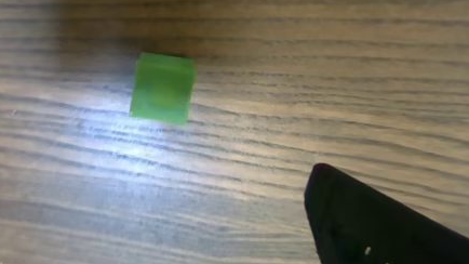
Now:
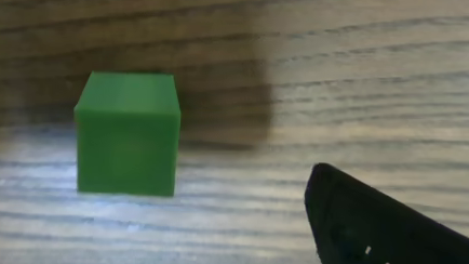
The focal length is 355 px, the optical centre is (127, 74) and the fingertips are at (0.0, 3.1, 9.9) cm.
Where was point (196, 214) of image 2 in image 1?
[196, 160]
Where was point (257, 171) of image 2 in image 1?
[240, 131]
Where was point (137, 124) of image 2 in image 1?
[170, 76]
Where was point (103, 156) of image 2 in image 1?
[148, 93]
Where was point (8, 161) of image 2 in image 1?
[77, 106]
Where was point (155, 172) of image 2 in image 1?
[176, 108]
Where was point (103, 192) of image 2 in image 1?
[145, 117]
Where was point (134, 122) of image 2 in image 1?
[169, 74]
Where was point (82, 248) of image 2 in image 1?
[115, 178]
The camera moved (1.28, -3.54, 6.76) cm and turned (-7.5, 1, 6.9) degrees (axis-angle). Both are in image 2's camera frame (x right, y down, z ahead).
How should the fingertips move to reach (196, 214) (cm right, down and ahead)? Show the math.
Same point in image 1: (196, 160)
Lens distortion: small
With the camera's turn undone = (196, 160) rotated by (7.5, -1, -6.9) degrees = (195, 104)
Parallax in y = 104 - 214 = -110 px
Pixels from centre = 104 - 74 = 30 px
Depth = (focal length * move down - pixels from centre * move ahead) / parallax = (355 * (-3.54) - 30 * 6.76) / (-110) = (-1256.7 - 202.8) / (-110) = -1459.5 / (-110) = 13.3 cm
Right of the camera = (x - centre x) * depth / focal length = (196 - 127) * 13.3 / 355 = 2.6 cm
Down from the camera = (y - centre y) * depth / focal length = (214 - 74) * 13.3 / 355 = 5.2 cm
Offset = (right, down, depth) - fingertips = (2.6, 5.2, 13.3) - (0.0, 3.1, 9.9) = (2.6, 2.1, 3.4) cm
Would the fingertips close on that exact spot? no
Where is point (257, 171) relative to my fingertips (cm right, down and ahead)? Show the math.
Same point in image 1: (240, 131)
Lens distortion: small
With the camera's turn undone = (240, 131) rotated by (7.5, -1, -6.9) degrees = (235, 71)
Parallax in y = 71 - 171 = -100 px
Pixels from centre = 71 - 74 = -3 px
Depth = (focal length * move down - pixels from centre * move ahead) / parallax = (355 * (-3.54) - (-3) * 6.76) / (-100) = (-1256.7 - (-20.28)) / (-100) = -1236.42 / (-100) = 12.4 cm
Right of the camera = (x - centre x) * depth / focal length = (257 - 127) * 12.4 / 355 = 4.5 cm
Down from the camera = (y - centre y) * depth / focal length = (171 - 74) * 12.4 / 355 = 3.4 cm
Offset = (right, down, depth) - fingertips = (4.5, 3.4, 12.4) - (0.0, 3.1, 9.9) = (4.5, 0.3, 2.5) cm
Would the fingertips close on that exact spot? no
